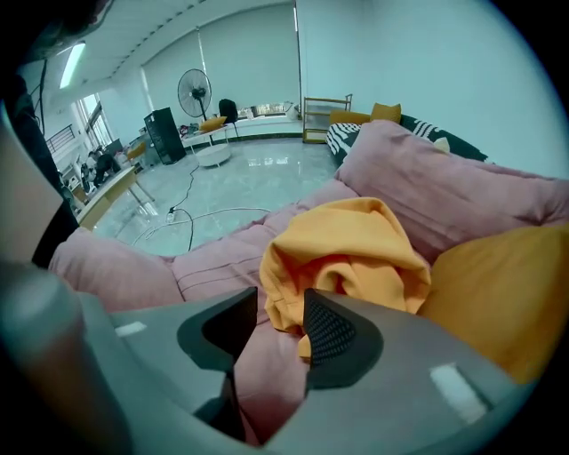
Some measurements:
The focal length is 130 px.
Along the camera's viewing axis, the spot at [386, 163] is 0.2 meters out.
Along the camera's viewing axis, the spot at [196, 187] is 1.3 meters out.
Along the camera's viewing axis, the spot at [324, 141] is 1.8 meters out.
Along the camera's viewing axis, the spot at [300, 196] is 1.0 meters out.
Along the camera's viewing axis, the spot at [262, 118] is 2.0 meters out.
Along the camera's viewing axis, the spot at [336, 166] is 1.4 meters out.
